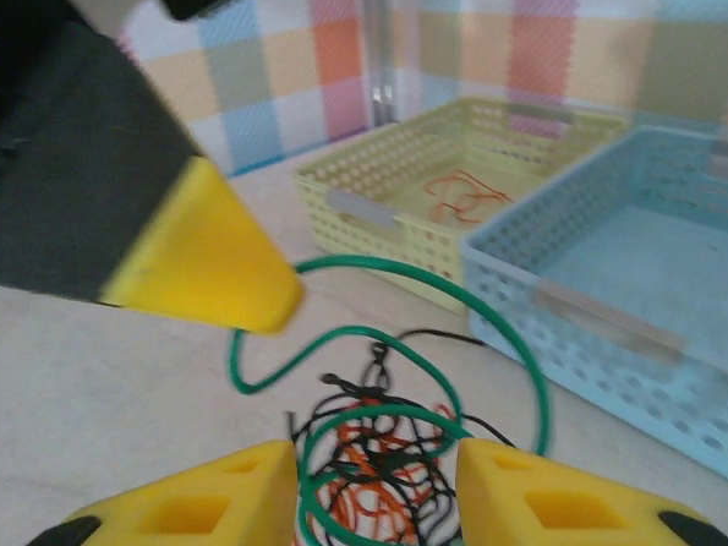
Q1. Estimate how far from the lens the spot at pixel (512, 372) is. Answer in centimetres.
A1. 33.2 cm

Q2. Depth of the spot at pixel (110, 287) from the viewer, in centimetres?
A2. 9.2 cm

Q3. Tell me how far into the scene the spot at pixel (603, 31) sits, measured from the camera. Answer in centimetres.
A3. 52.2 cm

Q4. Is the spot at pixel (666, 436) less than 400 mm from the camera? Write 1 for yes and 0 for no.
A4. 1

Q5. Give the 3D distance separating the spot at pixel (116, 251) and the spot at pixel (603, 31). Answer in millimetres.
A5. 589 mm

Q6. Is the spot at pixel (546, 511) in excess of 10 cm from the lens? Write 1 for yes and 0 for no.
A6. 0

